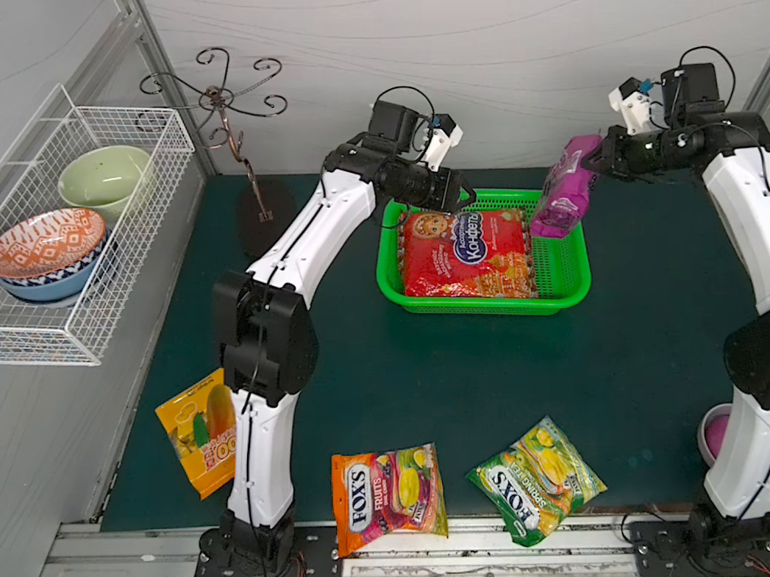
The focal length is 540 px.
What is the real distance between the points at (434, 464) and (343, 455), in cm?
14.2
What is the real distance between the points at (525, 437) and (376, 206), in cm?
44.4
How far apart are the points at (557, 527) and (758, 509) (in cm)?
27.2
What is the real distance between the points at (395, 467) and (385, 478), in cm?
1.9
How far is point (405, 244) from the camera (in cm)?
101.7
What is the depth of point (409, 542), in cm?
76.9
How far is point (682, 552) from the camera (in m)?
0.749
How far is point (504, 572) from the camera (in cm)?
74.1
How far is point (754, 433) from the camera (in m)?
0.580
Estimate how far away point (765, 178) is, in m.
0.567
